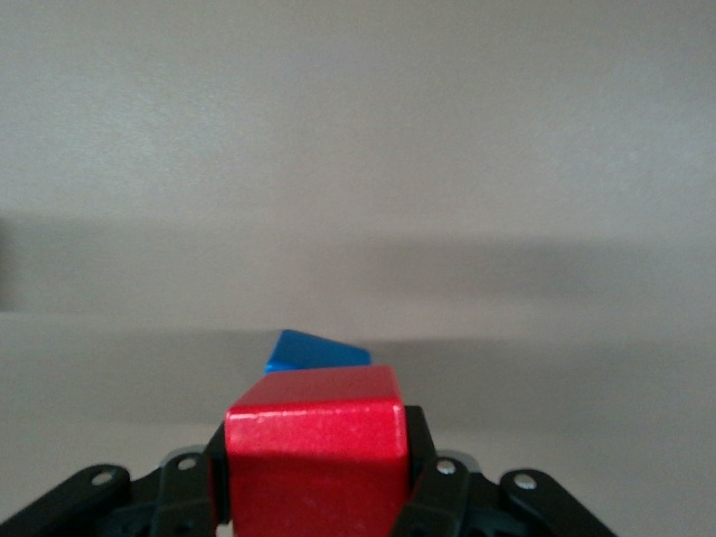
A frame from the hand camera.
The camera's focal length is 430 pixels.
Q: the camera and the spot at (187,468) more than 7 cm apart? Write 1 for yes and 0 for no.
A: 1
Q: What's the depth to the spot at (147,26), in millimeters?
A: 207 mm
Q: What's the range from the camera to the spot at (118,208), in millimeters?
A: 221 mm
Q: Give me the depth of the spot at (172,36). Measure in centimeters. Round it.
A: 21 cm
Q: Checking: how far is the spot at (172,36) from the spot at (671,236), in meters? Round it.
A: 0.28 m
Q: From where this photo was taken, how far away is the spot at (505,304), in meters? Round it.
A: 0.24 m
